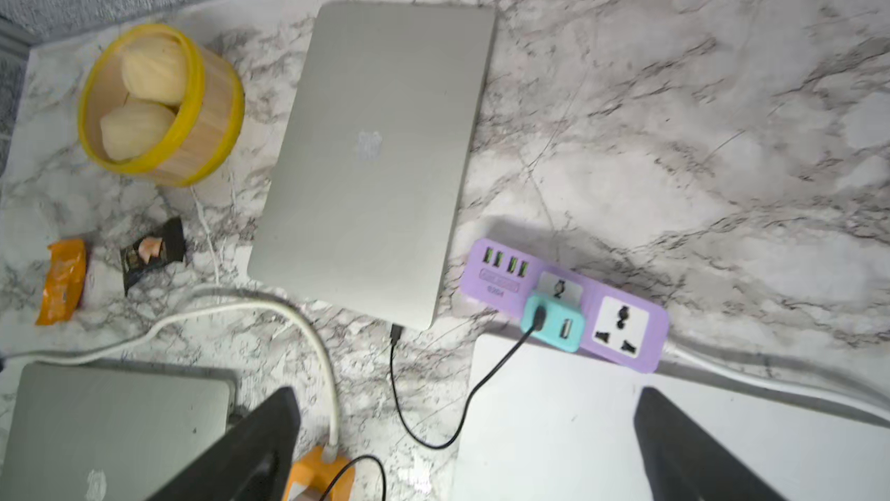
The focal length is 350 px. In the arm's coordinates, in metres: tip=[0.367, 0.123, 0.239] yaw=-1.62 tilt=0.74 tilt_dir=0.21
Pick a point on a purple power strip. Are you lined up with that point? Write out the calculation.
Purple power strip: at (503, 274)
Where the gripper would land, going straight down: (528, 343)
Error right in the image ≈ -0.017 m
Error up in the image ≈ 0.052 m
Image right, in the arm's axes = (cos(yaw), sin(yaw)) = (cos(-1.62), sin(-1.62)) = (-0.049, -0.999)
Image up, in the arm's axes = (-sin(yaw), cos(yaw)) = (0.999, -0.049)
Move = error right × image right + error up × image up = -0.017 × (-0.049, -0.999) + 0.052 × (0.999, -0.049) = (0.053, 0.014) m
Target = tip + move = (0.367, 0.123) + (0.053, 0.014) = (0.420, 0.137) m
Distance to move = √(0.053² + 0.014²) = 0.055 m
Lined up (within 0.02 m)? 0.055 ≥ 0.02, so no
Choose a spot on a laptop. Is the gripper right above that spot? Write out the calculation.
Laptop: at (367, 176)
Where the gripper would land, going straight down: (528, 343)
Error right in the image ≈ -0.157 m
Error up in the image ≈ 0.147 m
Image right, in the arm's axes = (cos(yaw), sin(yaw)) = (cos(-1.62), sin(-1.62)) = (-0.049, -0.999)
Image up, in the arm's axes = (-sin(yaw), cos(yaw)) = (0.999, -0.049)
Move = error right × image right + error up × image up = -0.157 × (-0.049, -0.999) + 0.147 × (0.999, -0.049) = (0.155, 0.150) m
Target = tip + move = (0.367, 0.123) + (0.155, 0.150) = (0.522, 0.273) m
Distance to move = √(0.155² + 0.150²) = 0.216 m
Lined up (within 0.02 m)? 0.216 ≥ 0.02, so no
